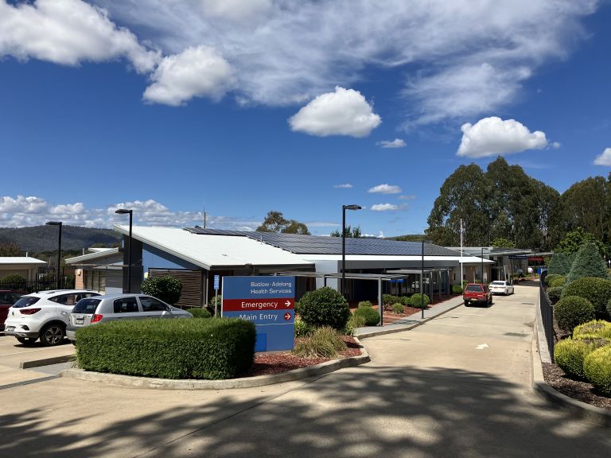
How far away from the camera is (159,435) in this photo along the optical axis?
6012 mm

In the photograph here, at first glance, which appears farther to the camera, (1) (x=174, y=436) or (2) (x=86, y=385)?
(2) (x=86, y=385)

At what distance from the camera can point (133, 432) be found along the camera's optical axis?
6094 millimetres

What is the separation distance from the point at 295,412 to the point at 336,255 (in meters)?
27.8

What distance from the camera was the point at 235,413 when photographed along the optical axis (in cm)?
697

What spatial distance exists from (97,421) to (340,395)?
3799 mm

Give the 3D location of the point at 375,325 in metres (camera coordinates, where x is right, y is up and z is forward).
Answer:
(3.30, -4.53, 21.88)

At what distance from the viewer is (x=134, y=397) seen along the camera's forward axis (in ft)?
26.0

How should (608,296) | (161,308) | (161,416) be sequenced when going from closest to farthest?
(161,416) → (161,308) → (608,296)

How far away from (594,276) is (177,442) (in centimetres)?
2270

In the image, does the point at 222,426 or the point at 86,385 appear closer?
the point at 222,426

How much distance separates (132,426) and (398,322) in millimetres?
18869

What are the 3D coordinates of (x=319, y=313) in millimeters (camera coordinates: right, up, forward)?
(425, -2589, 14273)

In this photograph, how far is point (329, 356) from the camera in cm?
1134

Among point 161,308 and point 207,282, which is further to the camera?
point 207,282

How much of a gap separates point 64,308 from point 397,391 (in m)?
11.0

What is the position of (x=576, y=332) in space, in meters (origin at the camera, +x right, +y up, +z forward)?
(6.47, -2.48, 11.16)

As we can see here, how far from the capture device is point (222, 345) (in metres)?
8.75

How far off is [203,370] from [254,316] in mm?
2738

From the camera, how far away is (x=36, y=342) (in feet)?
49.5

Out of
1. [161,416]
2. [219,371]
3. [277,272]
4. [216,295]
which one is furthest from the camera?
[277,272]

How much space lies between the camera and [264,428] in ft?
20.5

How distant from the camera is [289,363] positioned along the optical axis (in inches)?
413
